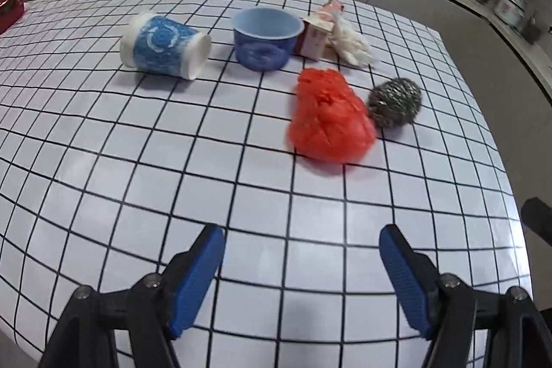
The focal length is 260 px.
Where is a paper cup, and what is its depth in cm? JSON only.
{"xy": [157, 44], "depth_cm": 21.7}
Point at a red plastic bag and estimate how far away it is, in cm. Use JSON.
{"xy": [331, 127], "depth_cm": 21.5}
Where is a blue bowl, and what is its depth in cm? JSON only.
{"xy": [268, 46], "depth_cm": 25.7}
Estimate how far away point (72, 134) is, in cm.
19.8
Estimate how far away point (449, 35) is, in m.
1.484
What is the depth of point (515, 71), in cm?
107.8
